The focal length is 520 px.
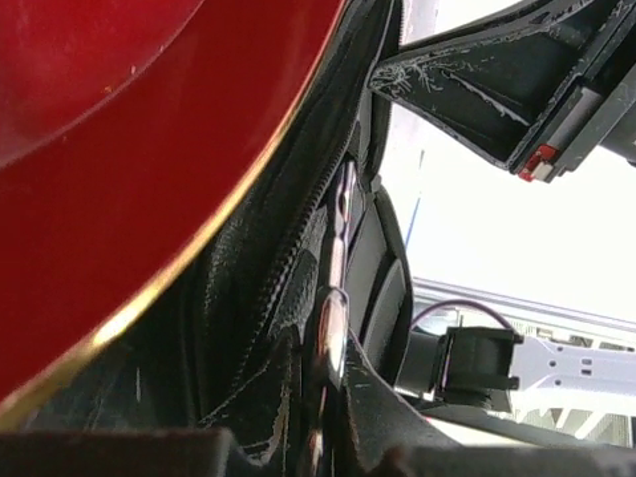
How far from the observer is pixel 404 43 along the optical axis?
382 mm

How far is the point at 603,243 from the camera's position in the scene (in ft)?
2.40

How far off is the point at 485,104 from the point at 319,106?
0.11 m

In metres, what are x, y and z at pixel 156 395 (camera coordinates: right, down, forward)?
(-0.037, 0.036, 0.119)

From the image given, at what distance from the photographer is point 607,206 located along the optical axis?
2.260 feet

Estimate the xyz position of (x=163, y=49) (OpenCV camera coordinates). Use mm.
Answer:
(-30, -37, 105)

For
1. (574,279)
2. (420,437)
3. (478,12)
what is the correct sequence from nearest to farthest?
(420,437) → (478,12) → (574,279)

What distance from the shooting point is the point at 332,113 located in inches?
6.89

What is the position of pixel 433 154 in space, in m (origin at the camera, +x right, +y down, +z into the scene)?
(0.162, -0.117, 0.738)

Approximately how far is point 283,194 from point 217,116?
65 millimetres

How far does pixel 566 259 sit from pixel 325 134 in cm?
71.5

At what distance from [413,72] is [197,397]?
0.620 ft

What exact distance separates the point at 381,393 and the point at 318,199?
7.3cm

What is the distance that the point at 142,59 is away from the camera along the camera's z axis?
0.10 meters

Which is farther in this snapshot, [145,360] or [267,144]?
[145,360]

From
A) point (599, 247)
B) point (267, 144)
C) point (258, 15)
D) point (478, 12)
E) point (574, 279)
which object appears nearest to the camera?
point (267, 144)

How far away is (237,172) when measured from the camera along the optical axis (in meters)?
0.08

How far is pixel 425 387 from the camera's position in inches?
21.28

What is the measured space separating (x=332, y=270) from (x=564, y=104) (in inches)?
6.25

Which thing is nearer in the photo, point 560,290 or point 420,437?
point 420,437

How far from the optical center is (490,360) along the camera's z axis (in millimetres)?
514

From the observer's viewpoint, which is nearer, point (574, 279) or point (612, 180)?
point (612, 180)

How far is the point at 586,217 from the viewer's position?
712 millimetres
